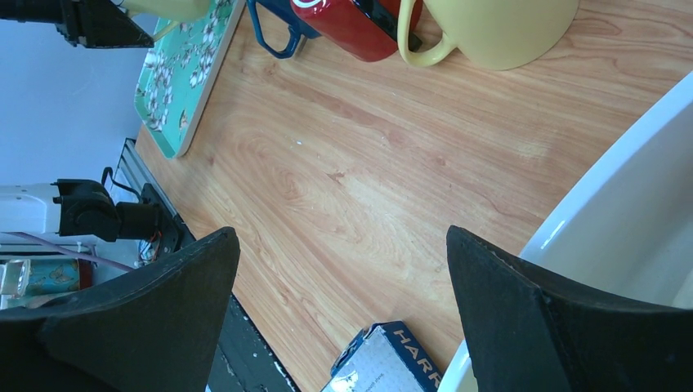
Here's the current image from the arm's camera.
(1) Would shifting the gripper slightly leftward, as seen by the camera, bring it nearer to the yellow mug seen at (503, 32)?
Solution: No
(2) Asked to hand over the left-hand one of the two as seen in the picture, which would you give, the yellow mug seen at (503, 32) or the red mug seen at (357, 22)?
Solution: The red mug
